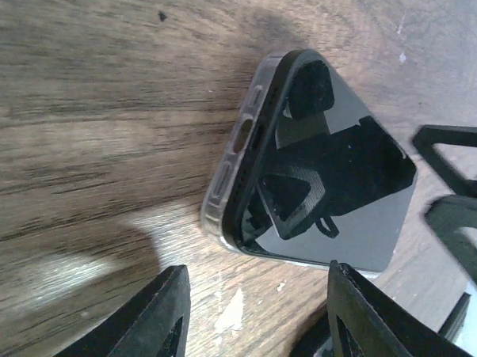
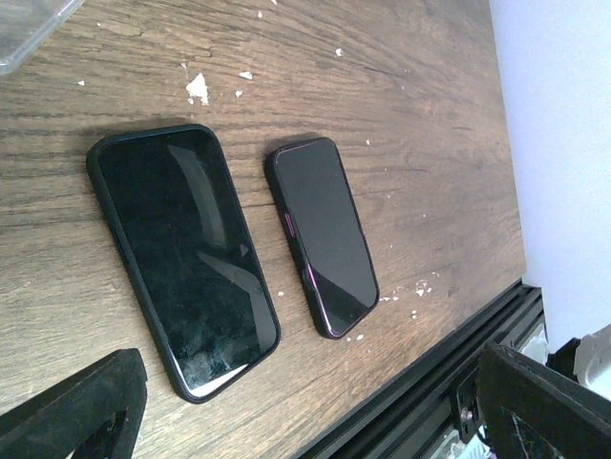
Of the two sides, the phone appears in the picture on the left.
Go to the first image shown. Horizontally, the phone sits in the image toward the right.
